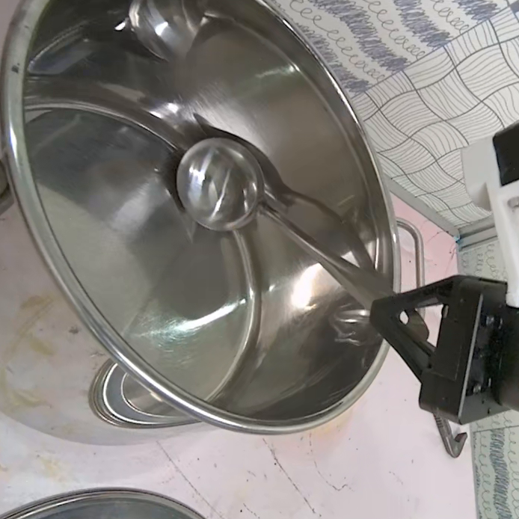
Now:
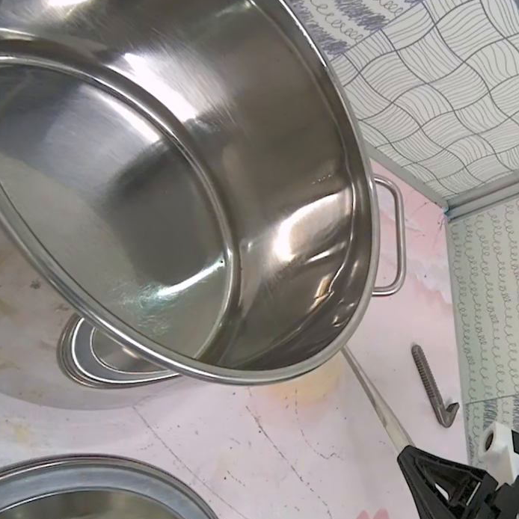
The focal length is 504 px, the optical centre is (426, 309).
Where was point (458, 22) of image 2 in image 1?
[477, 65]
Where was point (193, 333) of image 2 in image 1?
[209, 371]
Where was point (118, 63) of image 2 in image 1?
[161, 111]
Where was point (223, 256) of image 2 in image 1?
[245, 294]
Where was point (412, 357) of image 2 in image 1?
hidden
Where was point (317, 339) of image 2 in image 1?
[340, 383]
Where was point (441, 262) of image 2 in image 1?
hidden
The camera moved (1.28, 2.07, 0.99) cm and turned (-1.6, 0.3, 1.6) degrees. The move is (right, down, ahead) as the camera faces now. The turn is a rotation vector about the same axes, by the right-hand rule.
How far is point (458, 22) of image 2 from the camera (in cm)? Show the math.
Match in image 1: (477, 65)
Lens distortion: small, but non-square pixels can throw off triangulation
Depth by eye: about 57.1 cm
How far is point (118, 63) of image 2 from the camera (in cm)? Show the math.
Match in image 1: (161, 111)
Lens distortion: small, but non-square pixels can throw off triangulation
Depth by eye: about 39.2 cm
